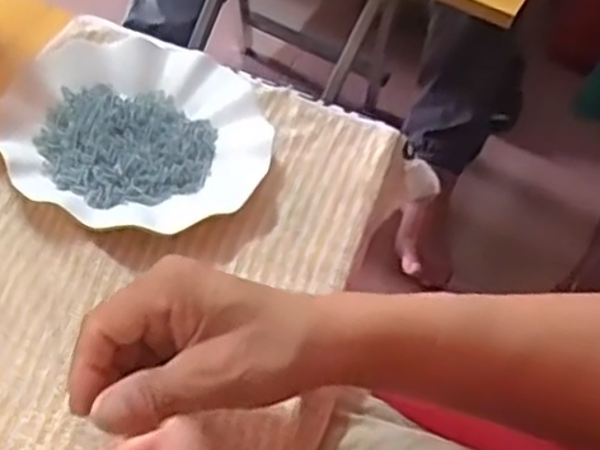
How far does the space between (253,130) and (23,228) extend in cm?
18.5

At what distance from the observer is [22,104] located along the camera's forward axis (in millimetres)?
506

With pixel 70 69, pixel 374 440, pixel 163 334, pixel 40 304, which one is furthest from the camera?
pixel 70 69

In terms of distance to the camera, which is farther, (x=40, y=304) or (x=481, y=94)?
(x=481, y=94)

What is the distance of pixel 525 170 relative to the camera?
4.663 ft

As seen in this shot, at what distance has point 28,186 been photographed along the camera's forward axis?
45.4cm

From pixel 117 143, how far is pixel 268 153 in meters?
0.111

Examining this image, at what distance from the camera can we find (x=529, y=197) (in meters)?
1.375

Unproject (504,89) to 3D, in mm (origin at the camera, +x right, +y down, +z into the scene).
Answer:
(349, -239, 1491)

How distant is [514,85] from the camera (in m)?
1.495

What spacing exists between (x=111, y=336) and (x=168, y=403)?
0.039 meters

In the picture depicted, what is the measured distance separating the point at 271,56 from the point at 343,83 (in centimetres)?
14.8

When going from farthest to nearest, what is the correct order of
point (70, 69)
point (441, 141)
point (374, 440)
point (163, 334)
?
point (441, 141) > point (70, 69) > point (374, 440) > point (163, 334)

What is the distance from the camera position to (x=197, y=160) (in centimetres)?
52.0

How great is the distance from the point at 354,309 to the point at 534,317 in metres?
0.095

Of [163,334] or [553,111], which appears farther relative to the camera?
[553,111]

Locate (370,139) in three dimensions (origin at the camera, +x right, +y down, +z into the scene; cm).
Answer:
(4.9, -6.4, 60.6)

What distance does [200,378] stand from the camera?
32.0 cm

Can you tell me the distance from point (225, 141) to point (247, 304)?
23.3cm

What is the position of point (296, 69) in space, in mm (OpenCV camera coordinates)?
(-13, -302, 1537)

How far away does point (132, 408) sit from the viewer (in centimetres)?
32.0

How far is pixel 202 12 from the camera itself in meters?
1.332

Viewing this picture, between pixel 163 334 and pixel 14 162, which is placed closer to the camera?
pixel 163 334
